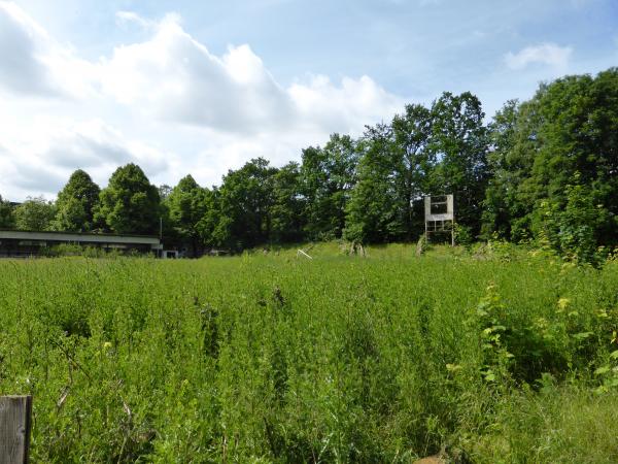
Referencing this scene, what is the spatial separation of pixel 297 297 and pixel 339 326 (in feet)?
5.28

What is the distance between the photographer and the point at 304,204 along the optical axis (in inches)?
1975

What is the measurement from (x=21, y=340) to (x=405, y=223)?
34876 mm

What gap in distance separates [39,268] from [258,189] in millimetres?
43035

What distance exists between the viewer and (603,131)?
27484mm

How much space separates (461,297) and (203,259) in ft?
45.8

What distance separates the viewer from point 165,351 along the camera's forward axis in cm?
460

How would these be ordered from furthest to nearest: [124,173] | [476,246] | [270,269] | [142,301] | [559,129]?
[124,173], [559,129], [476,246], [270,269], [142,301]

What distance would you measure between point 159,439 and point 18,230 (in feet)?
155

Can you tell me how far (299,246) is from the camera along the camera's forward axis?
45000 mm

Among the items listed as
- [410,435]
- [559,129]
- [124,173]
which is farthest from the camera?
[124,173]

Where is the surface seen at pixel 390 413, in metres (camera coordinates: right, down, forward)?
(0.74, 1.64, 3.73)

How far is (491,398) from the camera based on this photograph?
12.6ft

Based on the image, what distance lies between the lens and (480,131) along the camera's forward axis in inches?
1490

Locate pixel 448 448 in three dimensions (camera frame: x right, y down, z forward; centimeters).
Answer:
(115, 177, 340)

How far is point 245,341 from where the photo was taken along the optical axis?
4.45m

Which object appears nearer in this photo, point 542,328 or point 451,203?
point 542,328

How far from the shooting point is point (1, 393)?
116 inches

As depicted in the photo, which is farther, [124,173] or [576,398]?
[124,173]

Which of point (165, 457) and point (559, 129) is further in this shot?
point (559, 129)

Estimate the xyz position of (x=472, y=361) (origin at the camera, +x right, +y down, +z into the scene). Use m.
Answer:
(1.61, 1.27, 4.07)

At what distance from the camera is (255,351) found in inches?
180

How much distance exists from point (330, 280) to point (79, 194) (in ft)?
187
